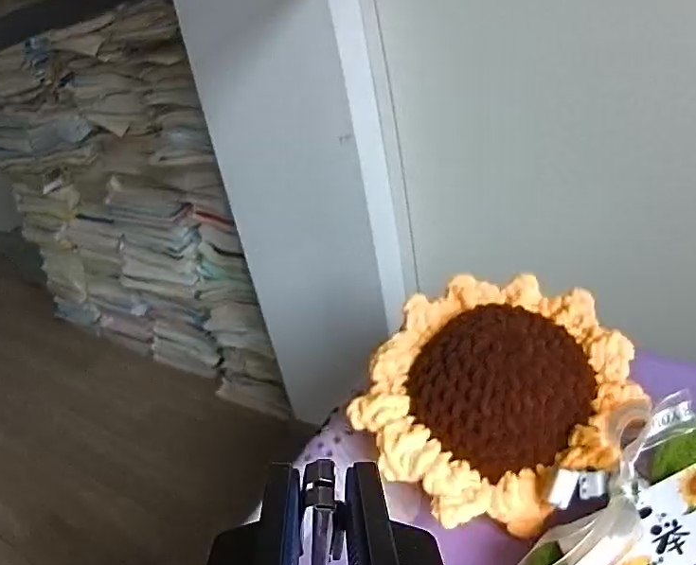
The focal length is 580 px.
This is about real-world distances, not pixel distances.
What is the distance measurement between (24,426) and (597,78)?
1.404m

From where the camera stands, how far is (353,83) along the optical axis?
640mm

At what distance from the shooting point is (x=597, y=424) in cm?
34.9

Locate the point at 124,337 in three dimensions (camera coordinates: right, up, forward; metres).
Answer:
(-0.587, -0.139, 1.453)

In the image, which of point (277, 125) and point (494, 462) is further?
point (277, 125)

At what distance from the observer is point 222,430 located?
117.4cm

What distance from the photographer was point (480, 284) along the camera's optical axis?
1.536 ft

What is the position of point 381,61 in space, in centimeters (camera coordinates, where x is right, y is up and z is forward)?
(4.1, 26.1, 65.6)

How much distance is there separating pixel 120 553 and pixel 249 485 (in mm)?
280

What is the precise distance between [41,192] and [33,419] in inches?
22.45

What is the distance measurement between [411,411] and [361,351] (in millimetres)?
483

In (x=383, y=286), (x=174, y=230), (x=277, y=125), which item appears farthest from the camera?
(x=174, y=230)

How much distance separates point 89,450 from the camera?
1.168 meters

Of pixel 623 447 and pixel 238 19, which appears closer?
pixel 623 447

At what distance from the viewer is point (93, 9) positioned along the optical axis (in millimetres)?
335

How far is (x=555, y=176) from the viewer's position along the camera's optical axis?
63.0 centimetres

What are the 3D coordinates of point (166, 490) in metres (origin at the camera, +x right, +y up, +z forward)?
(-0.355, -0.405, 1.051)

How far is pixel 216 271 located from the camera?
1103 millimetres

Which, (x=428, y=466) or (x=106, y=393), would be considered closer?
(x=428, y=466)

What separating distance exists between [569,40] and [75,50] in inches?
34.84

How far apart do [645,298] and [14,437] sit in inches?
53.67

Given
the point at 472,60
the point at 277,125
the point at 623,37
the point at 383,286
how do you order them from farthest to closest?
the point at 383,286
the point at 277,125
the point at 472,60
the point at 623,37

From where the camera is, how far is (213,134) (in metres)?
0.771
